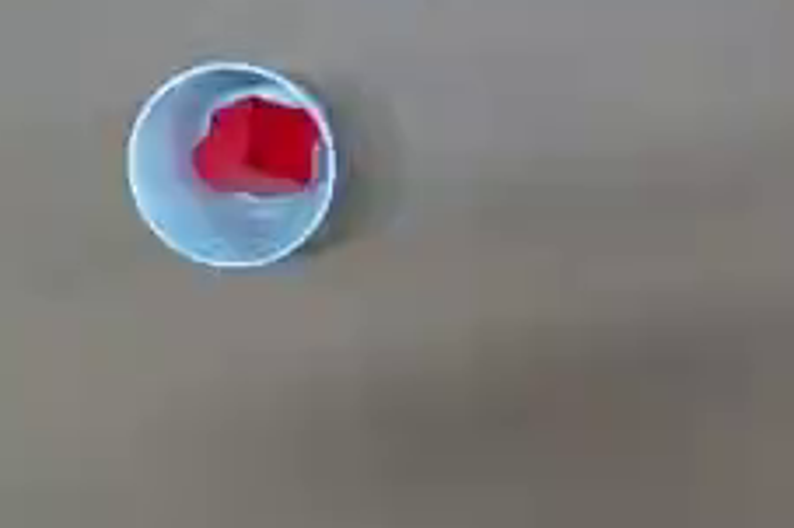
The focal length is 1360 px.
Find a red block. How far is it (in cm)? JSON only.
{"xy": [257, 152], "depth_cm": 55.0}
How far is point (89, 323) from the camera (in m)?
0.59
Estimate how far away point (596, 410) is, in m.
0.61
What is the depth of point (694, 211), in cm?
58.9
